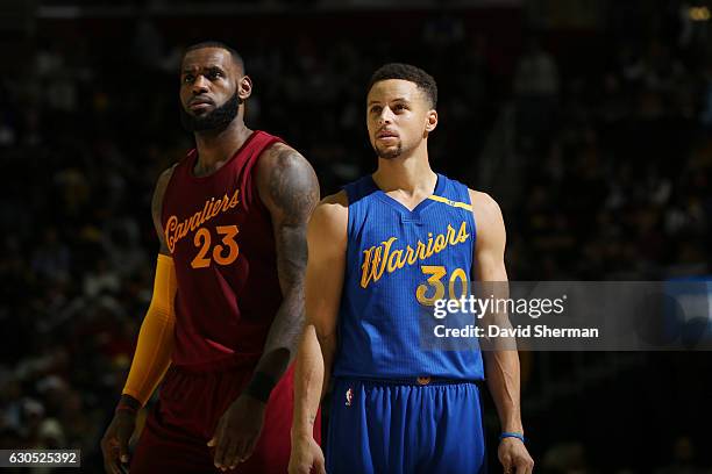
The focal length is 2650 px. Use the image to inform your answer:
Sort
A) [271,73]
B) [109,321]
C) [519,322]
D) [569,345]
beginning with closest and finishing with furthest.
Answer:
[519,322] < [569,345] < [109,321] < [271,73]

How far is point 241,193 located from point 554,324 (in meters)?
2.54

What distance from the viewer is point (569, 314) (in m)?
12.9

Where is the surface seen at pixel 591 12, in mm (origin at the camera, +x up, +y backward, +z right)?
(3346, -39375, 3501)

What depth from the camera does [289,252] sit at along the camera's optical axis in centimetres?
1027

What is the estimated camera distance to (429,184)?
1043 cm

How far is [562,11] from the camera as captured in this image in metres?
39.4

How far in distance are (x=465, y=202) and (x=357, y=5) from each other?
29850 millimetres

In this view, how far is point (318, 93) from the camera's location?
1289 inches

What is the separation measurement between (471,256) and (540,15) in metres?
29.6

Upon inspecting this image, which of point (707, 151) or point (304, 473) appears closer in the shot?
point (304, 473)

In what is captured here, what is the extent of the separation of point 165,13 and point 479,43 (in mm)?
6340

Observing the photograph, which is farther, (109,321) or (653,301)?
(109,321)

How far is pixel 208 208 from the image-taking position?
35.1 feet

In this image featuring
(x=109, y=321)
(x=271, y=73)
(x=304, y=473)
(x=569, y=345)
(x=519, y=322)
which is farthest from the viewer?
(x=271, y=73)

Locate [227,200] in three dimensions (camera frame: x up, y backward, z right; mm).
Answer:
(147, -10617, -515)

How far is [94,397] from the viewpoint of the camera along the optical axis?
845 inches

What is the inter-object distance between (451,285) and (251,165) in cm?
106

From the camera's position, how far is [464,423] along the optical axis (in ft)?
32.6

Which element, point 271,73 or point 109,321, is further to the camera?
point 271,73

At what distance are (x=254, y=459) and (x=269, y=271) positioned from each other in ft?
2.77

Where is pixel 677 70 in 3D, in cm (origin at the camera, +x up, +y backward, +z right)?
(196, -3109, 378)

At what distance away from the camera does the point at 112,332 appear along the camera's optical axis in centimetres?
2272
